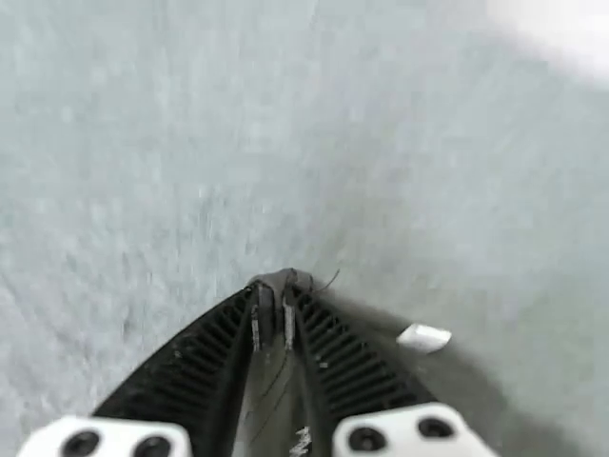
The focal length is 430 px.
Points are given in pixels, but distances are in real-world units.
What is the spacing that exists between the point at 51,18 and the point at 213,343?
27.2 centimetres

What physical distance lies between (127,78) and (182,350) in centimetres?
24.4

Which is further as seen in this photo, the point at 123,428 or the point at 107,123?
the point at 107,123

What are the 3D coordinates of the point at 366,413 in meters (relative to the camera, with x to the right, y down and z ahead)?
(0.014, 0.037, 0.084)

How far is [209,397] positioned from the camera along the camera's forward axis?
88mm

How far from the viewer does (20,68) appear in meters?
0.268

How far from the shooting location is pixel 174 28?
30.4cm

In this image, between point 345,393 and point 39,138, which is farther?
point 39,138

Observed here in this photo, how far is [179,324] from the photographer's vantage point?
10.51 inches

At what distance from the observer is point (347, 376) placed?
3.58 inches

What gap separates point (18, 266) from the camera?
247mm

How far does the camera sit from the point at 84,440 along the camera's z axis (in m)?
0.073

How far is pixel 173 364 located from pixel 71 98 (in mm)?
241

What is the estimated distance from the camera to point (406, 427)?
0.074m

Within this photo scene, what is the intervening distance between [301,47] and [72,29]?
0.158 meters

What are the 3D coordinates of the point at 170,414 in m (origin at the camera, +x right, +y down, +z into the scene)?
(-0.023, 0.036, 0.082)

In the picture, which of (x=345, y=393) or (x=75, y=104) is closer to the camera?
(x=345, y=393)

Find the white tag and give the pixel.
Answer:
(423, 335)
